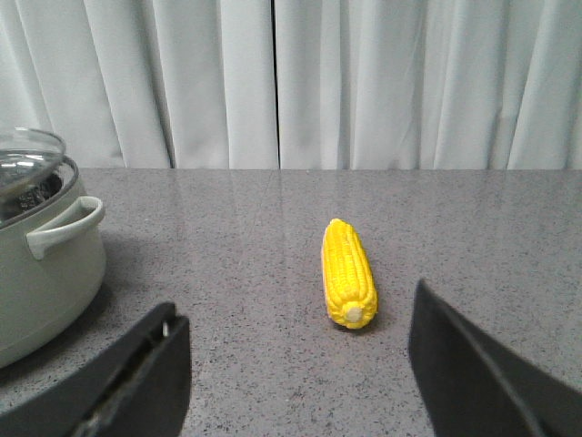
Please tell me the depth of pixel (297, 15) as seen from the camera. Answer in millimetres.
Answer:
Its depth is about 676 millimetres.
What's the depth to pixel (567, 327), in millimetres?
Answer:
The camera is 416 millimetres from pixel (567, 327).
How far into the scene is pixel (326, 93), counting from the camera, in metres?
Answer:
I'd say 0.737 metres.
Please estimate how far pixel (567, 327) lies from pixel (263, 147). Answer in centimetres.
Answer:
approx 52.4 centimetres
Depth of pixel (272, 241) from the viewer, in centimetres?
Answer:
Roughly 57.3 centimetres.
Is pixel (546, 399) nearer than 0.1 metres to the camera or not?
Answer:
yep
